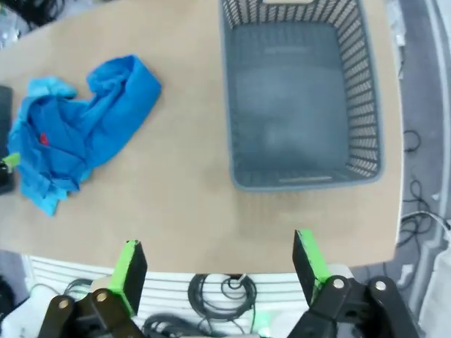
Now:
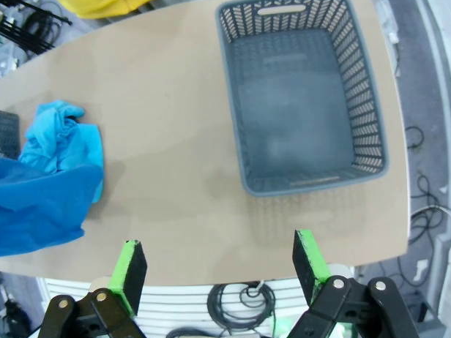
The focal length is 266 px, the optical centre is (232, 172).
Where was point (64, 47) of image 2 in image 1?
[66, 21]
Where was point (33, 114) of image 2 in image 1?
[25, 90]
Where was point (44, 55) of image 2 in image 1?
[45, 29]
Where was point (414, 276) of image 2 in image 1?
[398, 280]
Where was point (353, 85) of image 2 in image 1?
[355, 85]
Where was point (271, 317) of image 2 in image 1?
[251, 310]
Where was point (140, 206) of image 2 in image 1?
[127, 189]
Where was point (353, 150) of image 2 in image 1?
[349, 151]
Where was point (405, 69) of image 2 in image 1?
[408, 73]
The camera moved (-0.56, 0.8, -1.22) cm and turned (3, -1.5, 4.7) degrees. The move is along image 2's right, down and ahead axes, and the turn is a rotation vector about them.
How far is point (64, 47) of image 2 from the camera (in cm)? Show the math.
Match in image 1: (66, 21)
Lens distortion: too large to triangulate
Depth ≈ 51.5 cm
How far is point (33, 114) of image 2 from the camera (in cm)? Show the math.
Match in image 1: (25, 90)
Lens distortion: too large to triangulate
Depth ≈ 53.3 cm
